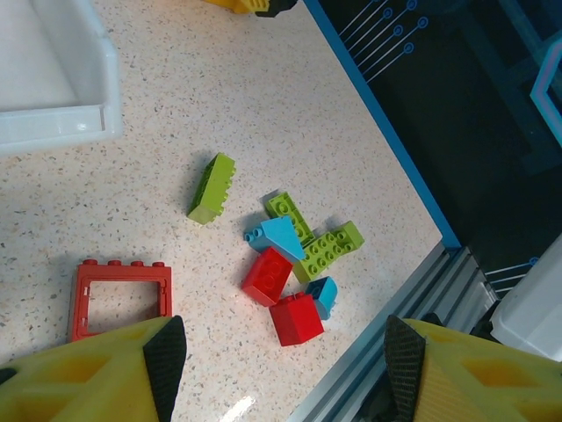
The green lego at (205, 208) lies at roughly 306 millimeters from the camera.
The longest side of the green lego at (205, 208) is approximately 70 millimeters.
